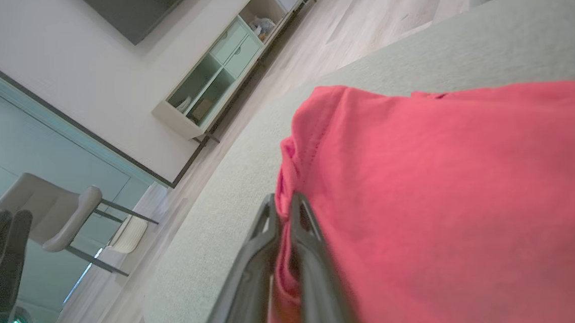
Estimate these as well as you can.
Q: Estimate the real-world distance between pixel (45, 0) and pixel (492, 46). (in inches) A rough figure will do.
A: ~96in.
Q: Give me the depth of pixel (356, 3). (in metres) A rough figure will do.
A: ~1.75m.
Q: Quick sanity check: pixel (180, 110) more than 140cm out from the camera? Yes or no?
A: Yes.
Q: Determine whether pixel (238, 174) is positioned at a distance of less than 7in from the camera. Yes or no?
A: No.
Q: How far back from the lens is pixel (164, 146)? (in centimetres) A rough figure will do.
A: ~204cm.
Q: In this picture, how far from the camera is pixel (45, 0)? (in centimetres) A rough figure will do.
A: ~159cm.
